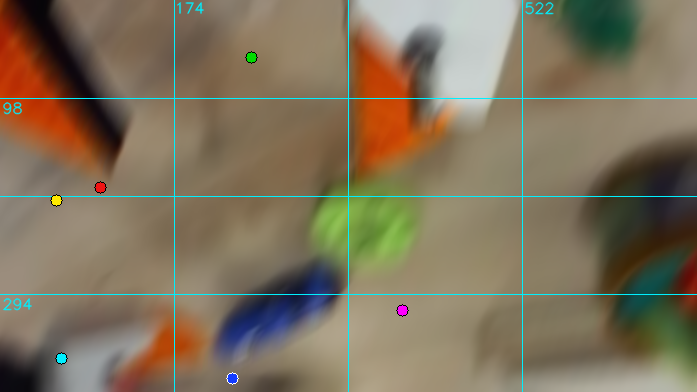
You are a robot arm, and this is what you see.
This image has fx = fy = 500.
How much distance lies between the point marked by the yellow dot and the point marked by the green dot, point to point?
303 millimetres
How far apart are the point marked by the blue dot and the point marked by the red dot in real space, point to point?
384 millimetres
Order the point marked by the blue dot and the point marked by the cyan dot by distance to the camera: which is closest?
the point marked by the cyan dot
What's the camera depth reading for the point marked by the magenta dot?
542 millimetres
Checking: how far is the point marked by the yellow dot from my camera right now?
523 millimetres
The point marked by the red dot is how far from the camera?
493 millimetres
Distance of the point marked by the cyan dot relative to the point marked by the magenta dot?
339 millimetres
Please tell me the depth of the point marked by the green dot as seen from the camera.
356 millimetres
